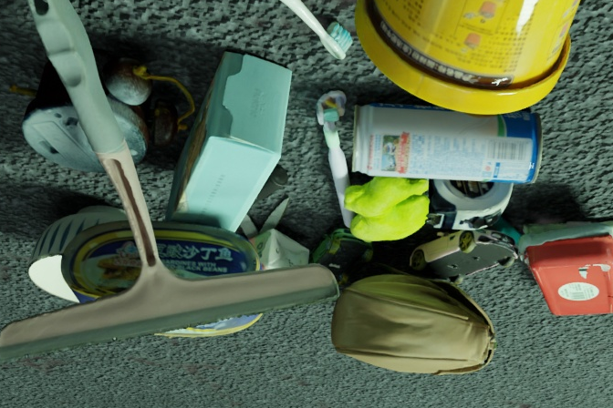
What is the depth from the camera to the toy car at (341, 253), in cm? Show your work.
Edges: (323, 239), (360, 268)
Physical size parallel to the image plane ≈ 4.5 cm
Size in the image = √((360 - 323)² + (268 - 239)²) = 47 px
Focal length ≈ 840 px
Depth = focal length × physical size / size in the image = 840 × 4.5 / 47 = 80.4 cm
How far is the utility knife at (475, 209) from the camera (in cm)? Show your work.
Edges: (429, 191), (511, 195)
Physical size parallel to the image plane ≈ 7.3 cm
Size in the image = √((511 - 429)² + (195 - 191)²) = 82 px
Depth = focal length × physical size / size in the image = 840 × 7.3 / 82 = 74.8 cm
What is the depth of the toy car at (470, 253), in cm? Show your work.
Edges: (415, 271), (509, 238)
Physical size parallel to the image plane ≈ 9.2 cm
Size in the image = √((509 - 415)² + (271 - 238)²) = 100 px
Depth = focal length × physical size / size in the image = 840 × 9.2 / 100 = 77.3 cm
